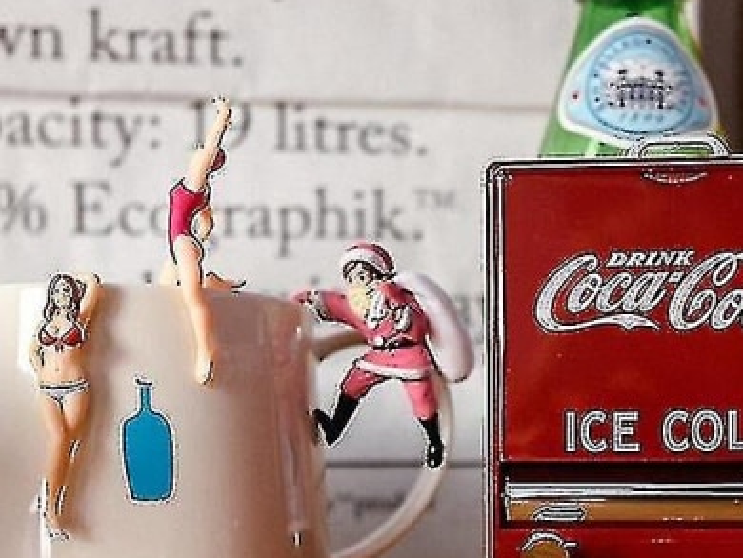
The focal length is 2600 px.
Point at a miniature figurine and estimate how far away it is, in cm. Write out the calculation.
Position in the image: (197, 235)
Endpoints: (197, 379), (216, 98)
Size in the image = √((216 − 197)² + (379 − 98)²) = 282 px
Actual size ≈ 5.8 cm
Depth = focal length × actual size / size in the image = 2600 × 5.8 / 282 = 53.5 cm
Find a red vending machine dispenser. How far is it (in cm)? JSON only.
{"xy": [681, 408], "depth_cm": 50.4}
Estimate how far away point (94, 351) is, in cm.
52.9
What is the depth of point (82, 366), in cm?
52.6
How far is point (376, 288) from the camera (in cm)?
56.5
